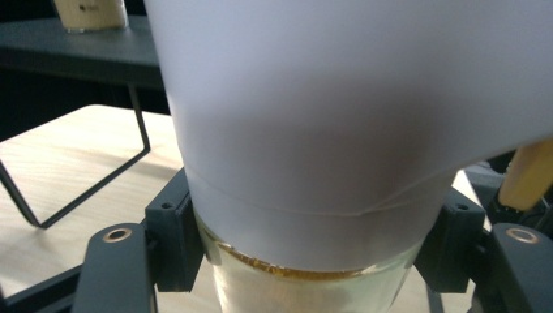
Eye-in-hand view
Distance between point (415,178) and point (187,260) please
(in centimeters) 5.9 cm.
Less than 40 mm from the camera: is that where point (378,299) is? No.
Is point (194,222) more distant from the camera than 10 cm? No.
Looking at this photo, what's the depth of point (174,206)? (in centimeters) 7.2 cm.
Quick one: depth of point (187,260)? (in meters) 0.074 m.
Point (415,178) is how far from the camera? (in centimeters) 4.8 cm.
